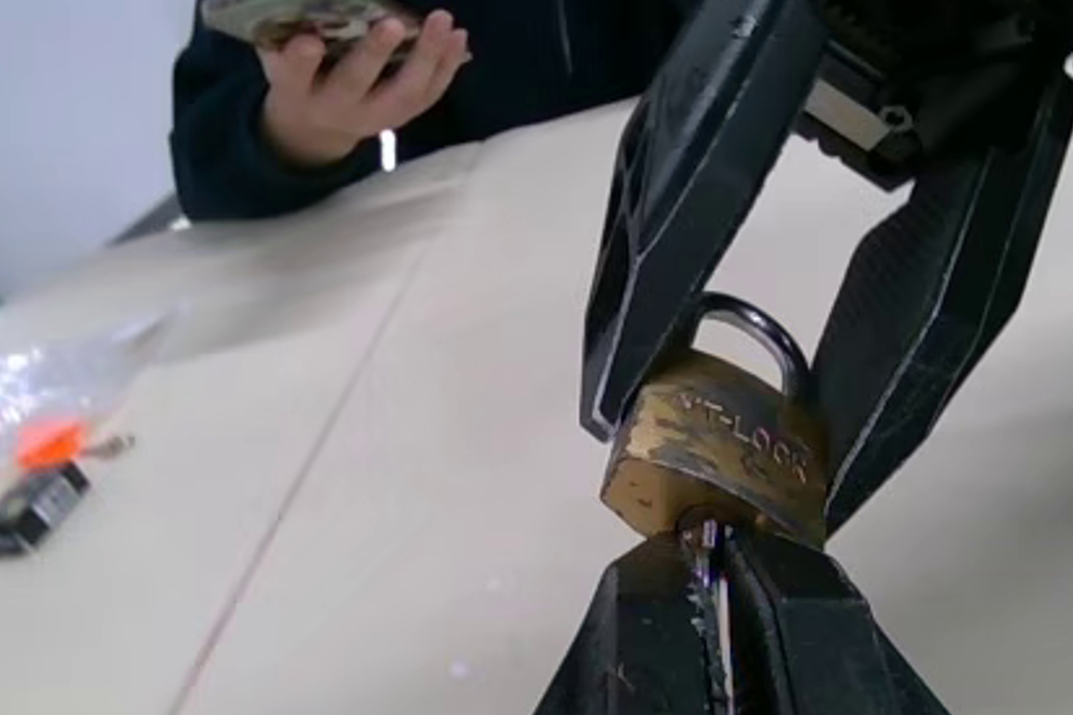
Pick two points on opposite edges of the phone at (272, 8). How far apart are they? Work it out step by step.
True size ≈ 9.3 cm
Opposite edges: (200, 14), (389, 0)
Apparent size = √((389 - 200)² + (14 - 0)²) = 190 px
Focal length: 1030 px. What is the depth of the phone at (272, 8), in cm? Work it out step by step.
Distance from the camera = focal length × true size / apparent size = 1030 × 9.3 / 190 = 50.4 cm
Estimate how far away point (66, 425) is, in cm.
52.3
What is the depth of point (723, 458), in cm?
10.2
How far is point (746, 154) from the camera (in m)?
0.11
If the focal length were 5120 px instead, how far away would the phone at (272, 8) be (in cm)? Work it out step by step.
Distance from the camera = focal length × true size / apparent size = 5120 × 9.3 / 190 = 250.6 cm
